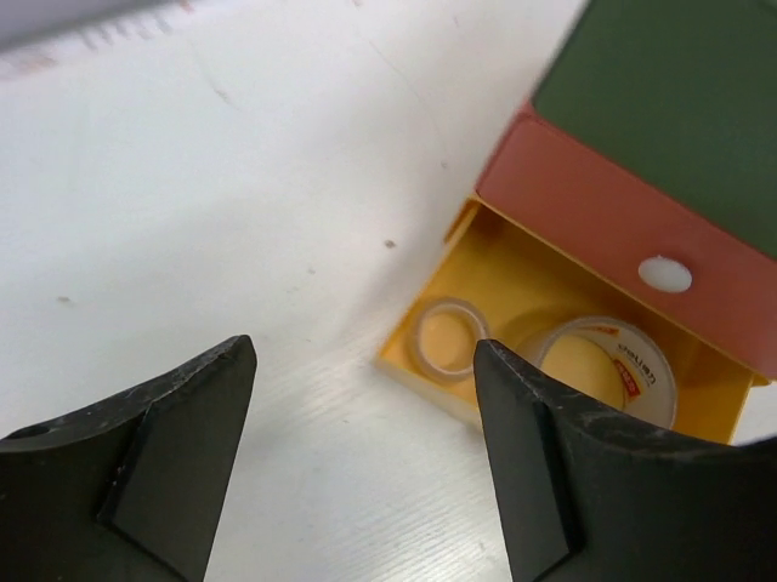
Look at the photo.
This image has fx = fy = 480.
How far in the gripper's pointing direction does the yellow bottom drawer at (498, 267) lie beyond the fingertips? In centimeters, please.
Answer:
About 13.7 cm.
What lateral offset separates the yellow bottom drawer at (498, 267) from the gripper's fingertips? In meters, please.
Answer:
Right: 0.084 m.
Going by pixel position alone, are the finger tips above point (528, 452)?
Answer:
Yes.
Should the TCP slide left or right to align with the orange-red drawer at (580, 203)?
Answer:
Right.
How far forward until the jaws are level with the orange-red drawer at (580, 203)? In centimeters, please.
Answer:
About 8.2 cm.
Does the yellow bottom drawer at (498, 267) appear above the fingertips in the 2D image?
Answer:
Yes.
